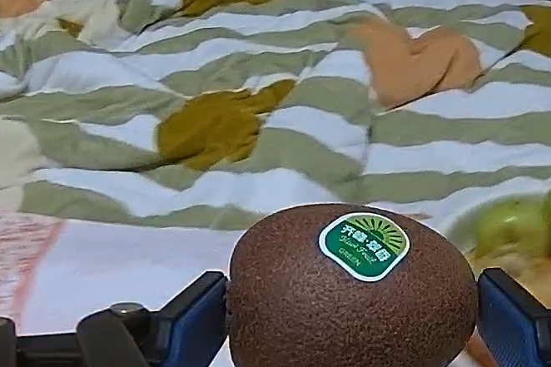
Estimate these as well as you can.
A gripper closing on the green oval sticker near (x=364, y=244) needs an opening of about 2 cm.
The brown kiwi near (x=319, y=338) lies at roughly 13 cm from the camera.
